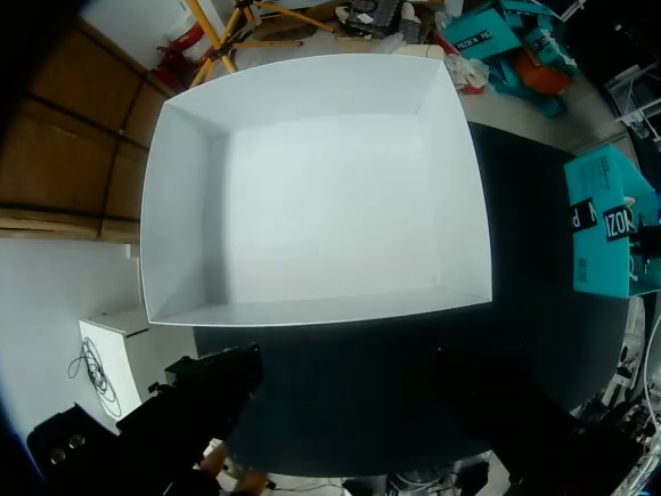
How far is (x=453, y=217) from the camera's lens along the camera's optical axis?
27.0 cm

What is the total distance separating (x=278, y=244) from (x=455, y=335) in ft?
1.010

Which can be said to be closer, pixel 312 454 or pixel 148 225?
pixel 148 225

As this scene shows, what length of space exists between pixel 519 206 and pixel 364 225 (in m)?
0.290

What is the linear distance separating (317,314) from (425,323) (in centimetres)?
17.8

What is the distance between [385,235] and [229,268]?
0.242 metres

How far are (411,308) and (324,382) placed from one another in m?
0.203

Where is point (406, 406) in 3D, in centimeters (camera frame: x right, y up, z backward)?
(12.2, -26.2, -32.2)

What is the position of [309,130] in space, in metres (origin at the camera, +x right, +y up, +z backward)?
(-0.037, 0.190, -0.356)

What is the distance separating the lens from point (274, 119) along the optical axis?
1.144 ft

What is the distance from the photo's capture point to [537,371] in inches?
11.98

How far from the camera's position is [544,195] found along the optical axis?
12.86 inches

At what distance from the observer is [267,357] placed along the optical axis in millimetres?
341

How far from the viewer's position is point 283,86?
0.266m

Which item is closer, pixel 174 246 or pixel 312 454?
pixel 174 246

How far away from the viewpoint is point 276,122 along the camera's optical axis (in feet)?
1.181

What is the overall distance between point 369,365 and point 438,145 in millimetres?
335

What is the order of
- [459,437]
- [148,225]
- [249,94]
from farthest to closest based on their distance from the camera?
[459,437] → [249,94] → [148,225]

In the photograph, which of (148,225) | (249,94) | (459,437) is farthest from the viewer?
(459,437)

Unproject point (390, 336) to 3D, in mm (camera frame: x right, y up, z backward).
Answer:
(88, -131, -332)

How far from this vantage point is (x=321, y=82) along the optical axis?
267mm

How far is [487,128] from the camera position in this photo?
0.342 meters
